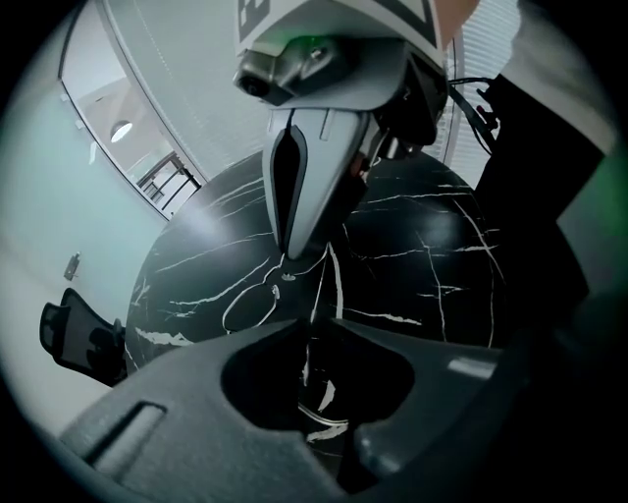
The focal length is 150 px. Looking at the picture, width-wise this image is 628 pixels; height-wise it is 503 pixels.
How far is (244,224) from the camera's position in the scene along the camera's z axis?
23.3 cm

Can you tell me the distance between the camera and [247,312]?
14.7 cm

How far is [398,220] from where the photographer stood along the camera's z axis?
15.9 cm

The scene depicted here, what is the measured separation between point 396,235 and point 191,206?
1.736ft

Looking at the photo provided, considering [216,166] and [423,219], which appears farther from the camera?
[216,166]

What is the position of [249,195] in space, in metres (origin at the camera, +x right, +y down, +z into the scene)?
(-0.128, -0.104, 0.282)

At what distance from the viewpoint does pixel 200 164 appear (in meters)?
0.586

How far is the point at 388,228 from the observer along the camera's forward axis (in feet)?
0.519

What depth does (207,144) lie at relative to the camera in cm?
50.8

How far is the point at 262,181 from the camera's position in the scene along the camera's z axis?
303mm

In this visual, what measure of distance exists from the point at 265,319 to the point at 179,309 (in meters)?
0.165

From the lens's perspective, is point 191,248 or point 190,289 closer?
point 190,289

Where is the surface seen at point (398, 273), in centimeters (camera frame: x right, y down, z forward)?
(8.3, 2.6, 12.9)

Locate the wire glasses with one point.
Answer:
(249, 303)

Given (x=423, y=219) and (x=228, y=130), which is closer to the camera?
(x=423, y=219)

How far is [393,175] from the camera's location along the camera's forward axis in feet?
0.668

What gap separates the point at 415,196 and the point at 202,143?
0.822m

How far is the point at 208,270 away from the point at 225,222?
0.332 ft
